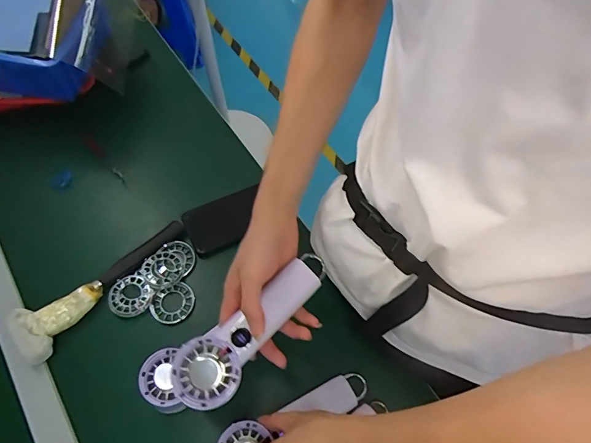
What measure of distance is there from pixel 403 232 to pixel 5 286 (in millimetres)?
873

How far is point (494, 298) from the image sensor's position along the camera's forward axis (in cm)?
30.0

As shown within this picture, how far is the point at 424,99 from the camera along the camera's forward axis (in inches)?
9.66

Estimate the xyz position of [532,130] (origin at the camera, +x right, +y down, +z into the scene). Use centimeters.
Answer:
(12.9, -5.0, 22.0)

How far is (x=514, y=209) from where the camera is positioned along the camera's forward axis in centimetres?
25.6

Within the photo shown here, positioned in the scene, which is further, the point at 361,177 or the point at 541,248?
the point at 361,177

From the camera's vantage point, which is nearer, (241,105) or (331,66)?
(331,66)

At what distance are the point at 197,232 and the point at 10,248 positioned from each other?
34.4cm

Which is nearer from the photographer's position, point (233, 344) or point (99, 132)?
point (233, 344)

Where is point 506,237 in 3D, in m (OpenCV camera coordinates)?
(0.140, 0.010, 0.267)

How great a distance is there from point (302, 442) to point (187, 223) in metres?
0.346

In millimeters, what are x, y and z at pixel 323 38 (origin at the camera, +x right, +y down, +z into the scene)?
(27, -175, 385)

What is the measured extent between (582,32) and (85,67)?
0.673m

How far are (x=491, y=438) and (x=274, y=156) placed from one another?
30.1 cm

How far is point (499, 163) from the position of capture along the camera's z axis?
0.243 m

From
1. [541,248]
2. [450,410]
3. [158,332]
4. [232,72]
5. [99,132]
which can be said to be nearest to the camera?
[541,248]

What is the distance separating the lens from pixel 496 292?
295 mm

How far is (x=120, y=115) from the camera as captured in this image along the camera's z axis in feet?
2.456

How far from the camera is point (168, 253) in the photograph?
1.920 feet

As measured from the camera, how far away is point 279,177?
418 millimetres

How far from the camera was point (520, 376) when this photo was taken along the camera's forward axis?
0.933 feet

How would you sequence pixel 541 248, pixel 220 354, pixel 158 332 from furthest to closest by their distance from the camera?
pixel 158 332 > pixel 220 354 > pixel 541 248

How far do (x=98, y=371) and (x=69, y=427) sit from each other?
7.2 centimetres
